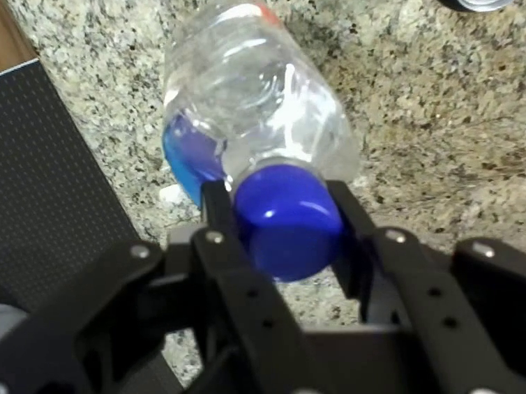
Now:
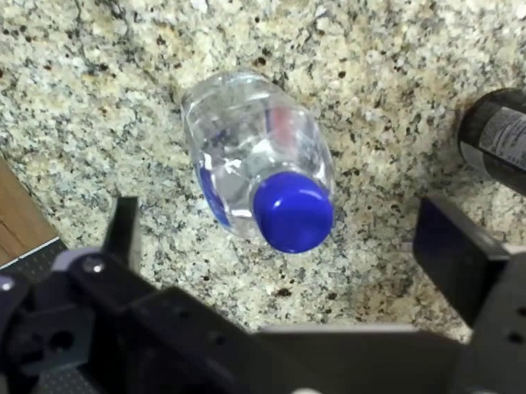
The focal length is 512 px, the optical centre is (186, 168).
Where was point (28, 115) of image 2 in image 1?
out of view
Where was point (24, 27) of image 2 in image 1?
out of view
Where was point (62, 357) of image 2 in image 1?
on the gripper
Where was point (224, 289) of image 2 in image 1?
[148, 61]
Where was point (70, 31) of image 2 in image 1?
out of view
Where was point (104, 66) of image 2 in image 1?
out of view
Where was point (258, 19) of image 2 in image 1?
out of view
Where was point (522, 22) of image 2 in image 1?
out of view
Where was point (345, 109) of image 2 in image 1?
out of view
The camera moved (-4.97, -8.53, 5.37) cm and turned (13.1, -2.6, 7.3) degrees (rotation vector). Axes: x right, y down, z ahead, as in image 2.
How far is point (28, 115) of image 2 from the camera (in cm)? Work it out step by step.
Match in image 1: out of view, so can't triangulate
Depth ≈ 36.0 cm
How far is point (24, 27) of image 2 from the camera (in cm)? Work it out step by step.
Match in image 1: out of view, so can't triangulate
Depth ≈ 33.9 cm
